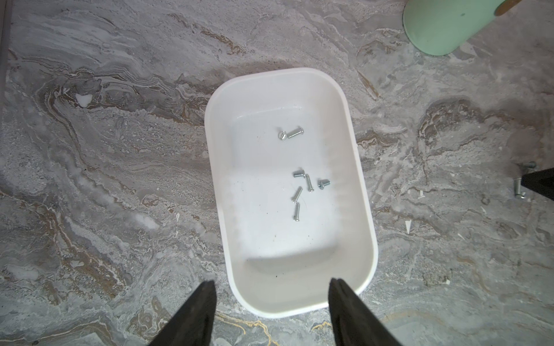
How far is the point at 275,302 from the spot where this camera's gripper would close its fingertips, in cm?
14.1

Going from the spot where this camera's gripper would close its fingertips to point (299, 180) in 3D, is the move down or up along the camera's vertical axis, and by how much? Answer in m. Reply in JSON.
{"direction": "up", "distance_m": 0.046}

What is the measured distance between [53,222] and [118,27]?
0.854 ft

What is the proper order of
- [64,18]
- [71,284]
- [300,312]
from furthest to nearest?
1. [64,18]
2. [71,284]
3. [300,312]

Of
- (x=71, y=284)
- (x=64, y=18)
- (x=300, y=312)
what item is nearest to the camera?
(x=300, y=312)

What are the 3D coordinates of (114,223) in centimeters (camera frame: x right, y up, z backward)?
(-20.3, -5.6, -25.1)

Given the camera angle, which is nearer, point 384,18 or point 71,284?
point 71,284

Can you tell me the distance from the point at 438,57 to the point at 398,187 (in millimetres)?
206

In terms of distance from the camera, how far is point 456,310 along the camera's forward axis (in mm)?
273

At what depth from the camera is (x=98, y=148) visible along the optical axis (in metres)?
0.257

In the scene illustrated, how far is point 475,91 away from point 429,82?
77mm

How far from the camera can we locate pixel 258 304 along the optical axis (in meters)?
0.205

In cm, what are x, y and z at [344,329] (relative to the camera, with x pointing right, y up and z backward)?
(2.9, -5.7, -7.7)

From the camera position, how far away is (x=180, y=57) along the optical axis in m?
0.276

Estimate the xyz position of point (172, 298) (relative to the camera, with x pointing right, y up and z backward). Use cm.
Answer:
(-12.7, -14.5, -24.7)

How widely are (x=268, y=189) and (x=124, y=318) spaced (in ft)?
0.765

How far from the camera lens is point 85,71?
0.265 m

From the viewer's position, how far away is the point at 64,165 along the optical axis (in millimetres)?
252

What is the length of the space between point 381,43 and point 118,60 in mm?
386

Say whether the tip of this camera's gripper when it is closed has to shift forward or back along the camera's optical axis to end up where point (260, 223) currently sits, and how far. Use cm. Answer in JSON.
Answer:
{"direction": "forward", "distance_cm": 16.5}

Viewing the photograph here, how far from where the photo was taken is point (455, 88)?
0.302 m

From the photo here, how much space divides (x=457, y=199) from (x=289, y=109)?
0.913ft

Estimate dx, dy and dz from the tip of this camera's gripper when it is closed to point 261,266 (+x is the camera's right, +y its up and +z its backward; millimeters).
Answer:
(-14, -61, -161)

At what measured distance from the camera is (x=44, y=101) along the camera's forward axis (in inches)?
10.15

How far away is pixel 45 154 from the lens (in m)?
0.252

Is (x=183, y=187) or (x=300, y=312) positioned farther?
(x=183, y=187)

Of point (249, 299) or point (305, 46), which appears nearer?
point (249, 299)
